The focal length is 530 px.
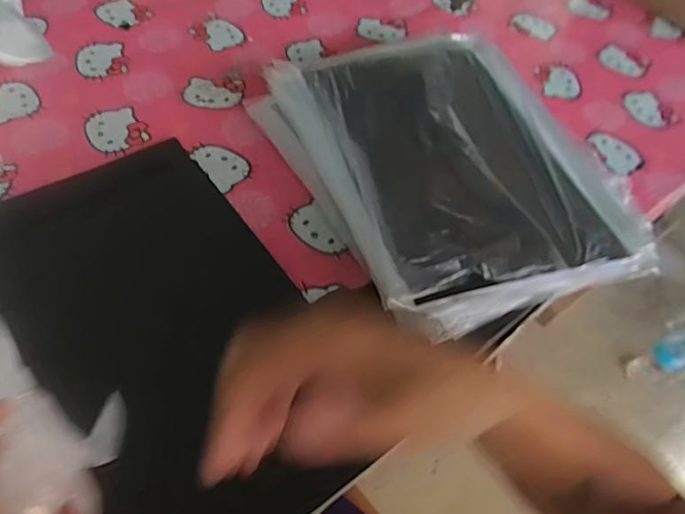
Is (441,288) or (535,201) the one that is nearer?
(441,288)

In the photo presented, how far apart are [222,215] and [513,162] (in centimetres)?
34.7

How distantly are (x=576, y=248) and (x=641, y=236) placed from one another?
77mm

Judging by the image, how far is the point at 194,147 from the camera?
0.674 meters

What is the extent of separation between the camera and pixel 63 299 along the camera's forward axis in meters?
0.556

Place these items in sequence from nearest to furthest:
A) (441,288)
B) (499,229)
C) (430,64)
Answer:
(441,288) → (499,229) → (430,64)

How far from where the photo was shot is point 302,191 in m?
0.640

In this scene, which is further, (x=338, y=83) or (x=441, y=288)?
(x=338, y=83)

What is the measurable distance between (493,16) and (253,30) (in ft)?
1.375

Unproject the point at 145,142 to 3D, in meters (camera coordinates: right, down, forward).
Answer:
(-0.253, -0.147, 0.670)

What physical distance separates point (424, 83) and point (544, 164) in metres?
0.186

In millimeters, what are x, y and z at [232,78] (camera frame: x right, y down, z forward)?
(-159, -259, 763)

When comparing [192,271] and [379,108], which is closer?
[192,271]

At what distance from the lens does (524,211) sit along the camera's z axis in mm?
594

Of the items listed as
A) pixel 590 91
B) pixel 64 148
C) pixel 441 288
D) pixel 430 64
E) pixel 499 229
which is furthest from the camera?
pixel 590 91

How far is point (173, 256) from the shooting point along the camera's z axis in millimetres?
584

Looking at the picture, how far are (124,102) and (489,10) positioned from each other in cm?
65.3

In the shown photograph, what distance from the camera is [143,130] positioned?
68.4 cm

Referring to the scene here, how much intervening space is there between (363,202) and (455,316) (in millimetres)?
151

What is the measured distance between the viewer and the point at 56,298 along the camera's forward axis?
554mm

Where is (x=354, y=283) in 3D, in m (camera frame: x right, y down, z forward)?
(0.013, 0.028, 0.582)

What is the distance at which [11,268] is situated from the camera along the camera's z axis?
0.544 m

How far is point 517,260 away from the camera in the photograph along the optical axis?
0.539m
